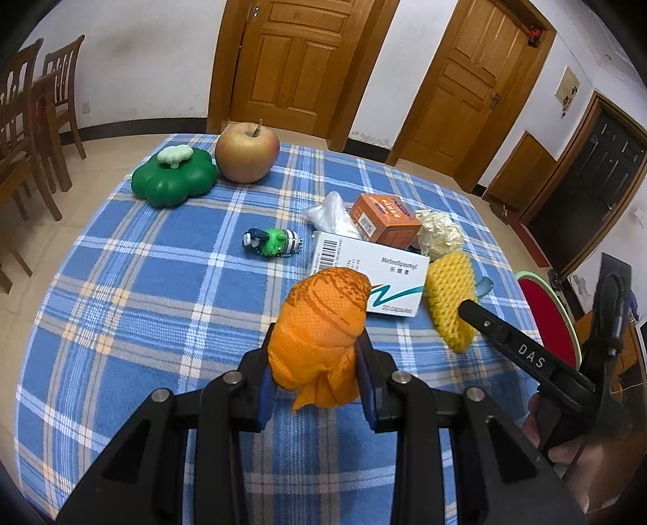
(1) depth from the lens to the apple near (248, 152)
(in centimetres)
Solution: 21.4 centimetres
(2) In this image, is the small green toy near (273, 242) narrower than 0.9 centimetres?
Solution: no
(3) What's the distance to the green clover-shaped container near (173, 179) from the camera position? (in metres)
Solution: 0.191 metres
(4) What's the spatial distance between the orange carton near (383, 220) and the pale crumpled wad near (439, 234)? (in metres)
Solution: 0.067 metres
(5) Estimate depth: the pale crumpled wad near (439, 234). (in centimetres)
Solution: 21.7 centimetres
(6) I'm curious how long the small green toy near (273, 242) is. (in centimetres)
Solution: 4.7 centimetres
